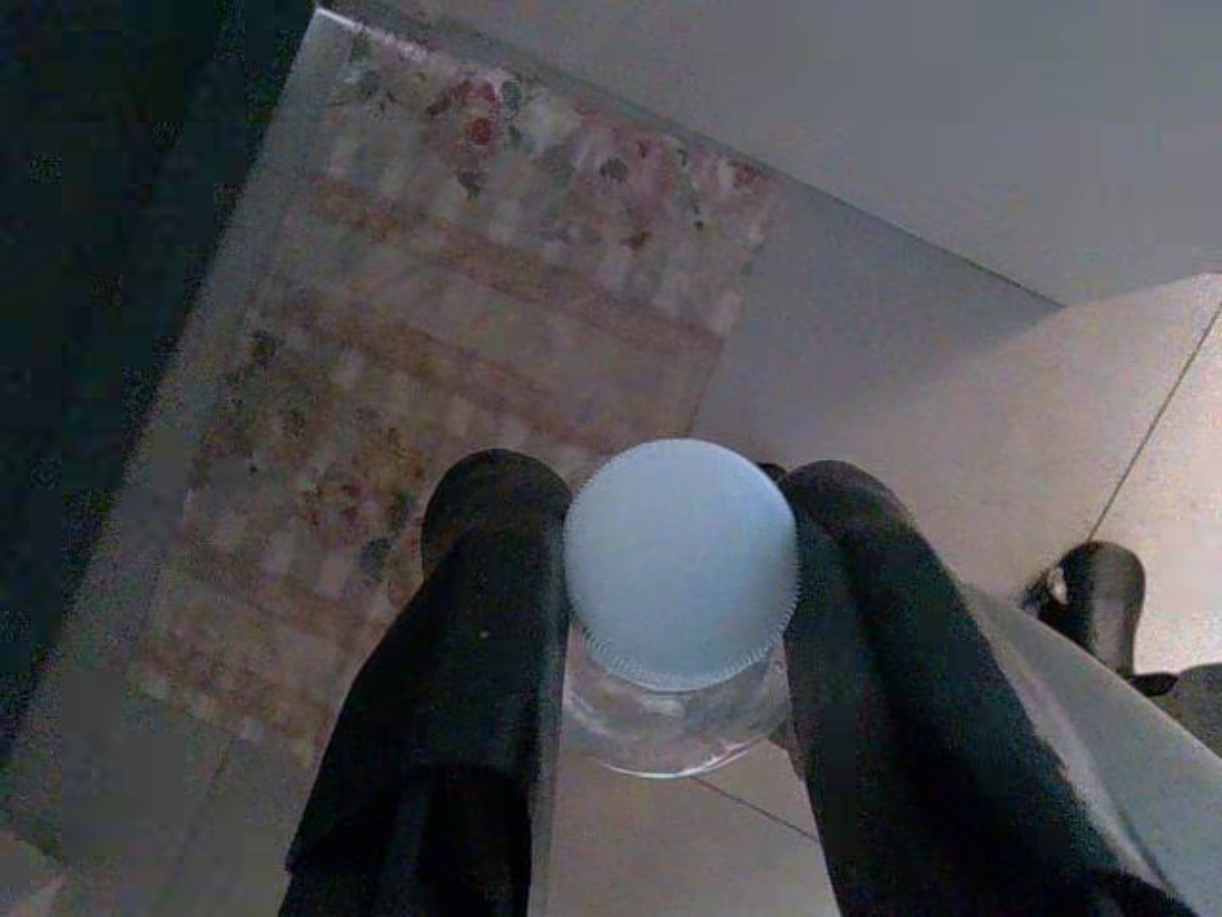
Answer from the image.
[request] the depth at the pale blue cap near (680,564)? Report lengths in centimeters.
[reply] 8.7 centimeters.
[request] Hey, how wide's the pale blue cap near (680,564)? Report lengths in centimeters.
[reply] 2.6 centimeters.
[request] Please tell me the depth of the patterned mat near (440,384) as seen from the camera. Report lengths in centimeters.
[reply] 70.3 centimeters.
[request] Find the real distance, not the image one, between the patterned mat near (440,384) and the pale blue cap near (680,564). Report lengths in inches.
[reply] 25.4 inches.
